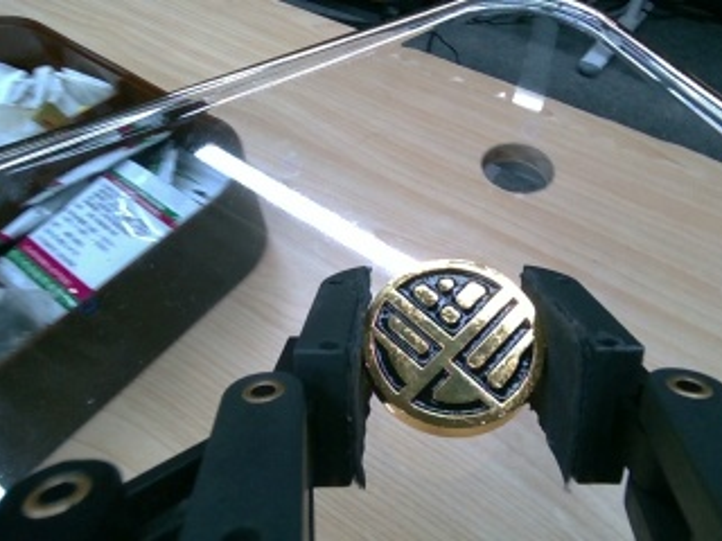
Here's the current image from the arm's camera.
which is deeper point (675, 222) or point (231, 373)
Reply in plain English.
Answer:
Point (675, 222) is deeper.
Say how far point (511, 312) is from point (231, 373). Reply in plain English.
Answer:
I get 19.5 centimeters.
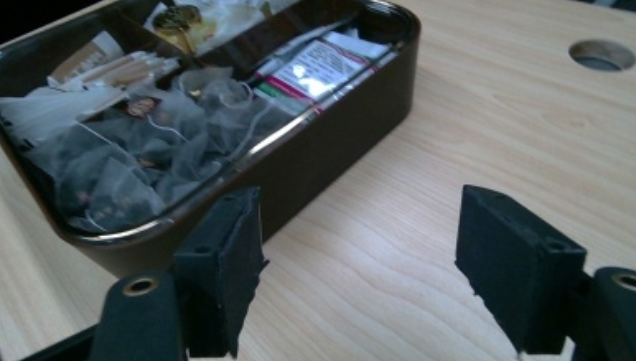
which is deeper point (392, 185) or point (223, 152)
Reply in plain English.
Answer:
Point (392, 185) is deeper.
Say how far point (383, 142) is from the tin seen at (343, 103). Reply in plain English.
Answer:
I get 6.8 centimeters.
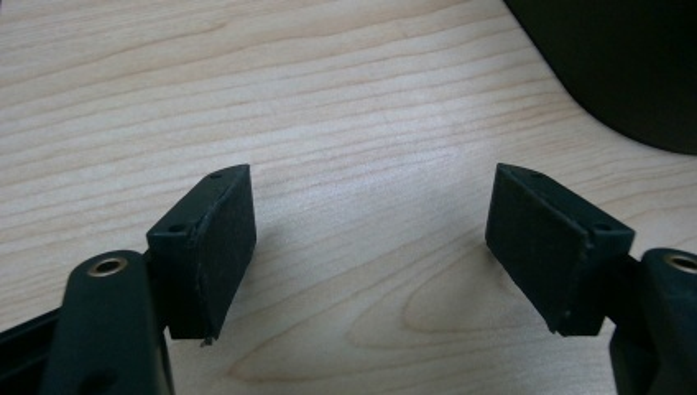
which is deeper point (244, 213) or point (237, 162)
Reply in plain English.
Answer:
Point (237, 162) is deeper.
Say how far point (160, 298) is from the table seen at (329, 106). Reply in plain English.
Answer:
I get 8.5 centimeters.
